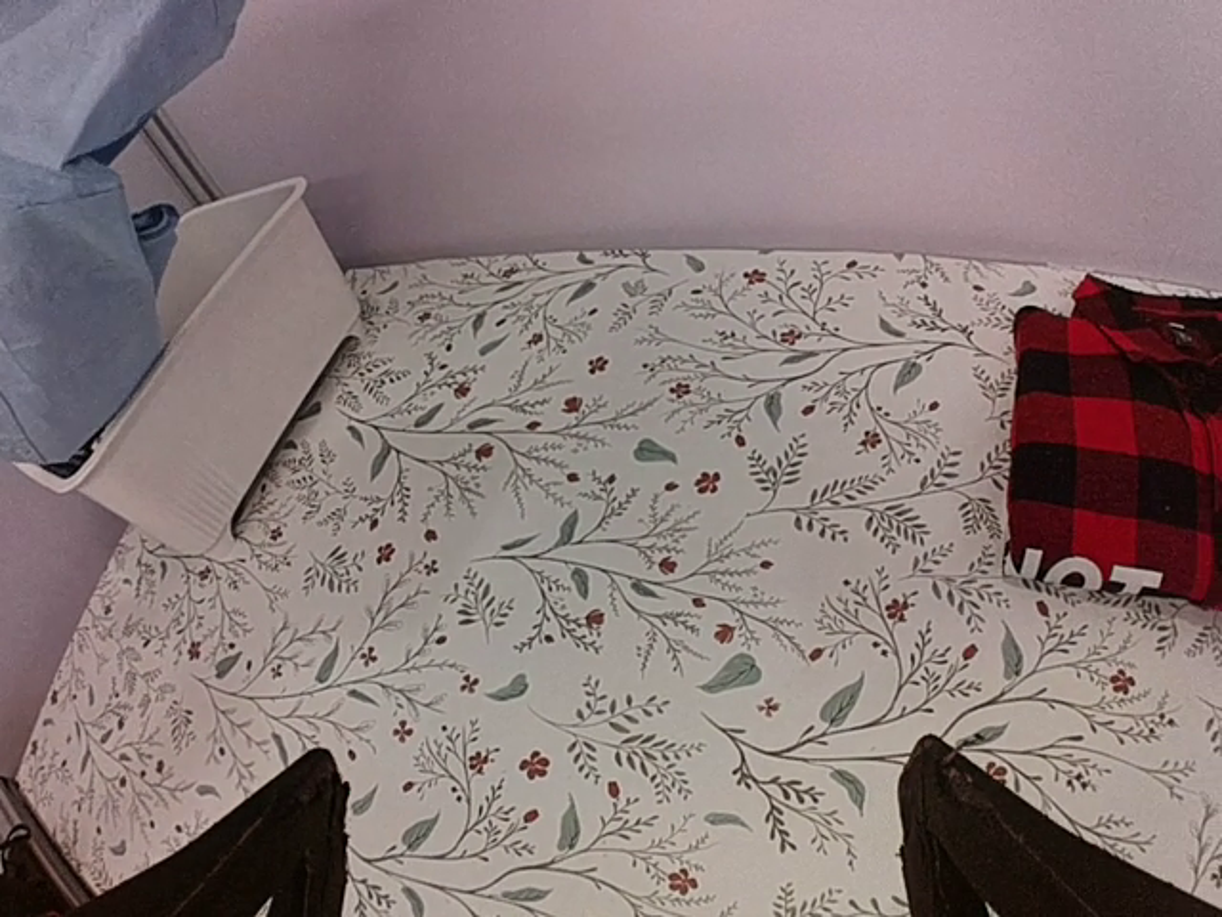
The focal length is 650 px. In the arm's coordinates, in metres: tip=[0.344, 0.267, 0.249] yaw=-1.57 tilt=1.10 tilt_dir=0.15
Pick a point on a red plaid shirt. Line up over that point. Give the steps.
Red plaid shirt: at (1117, 402)
Where the gripper would land: (764, 838)
Error right in the picture: about 0.244 m
Error up in the picture: about 0.183 m
Picture right, in the arm's axes = (cos(yaw), sin(yaw)) = (cos(-1.57), sin(-1.57)) = (0.001, -1.000)
Picture up, in the arm's axes = (-sin(yaw), cos(yaw)) = (1.000, 0.001)
Move = error right * picture right + error up * picture up = 0.244 * (0.001, -1.000) + 0.183 * (1.000, 0.001) = (0.183, -0.244) m
Goal = tip + move = (0.344, 0.267) + (0.183, -0.244) = (0.527, 0.023) m
Distance to move = sqrt(0.183^2 + (-0.244)^2) = 0.305 m
Lined up already (within 0.02 m)? 0.305 >= 0.02, so no
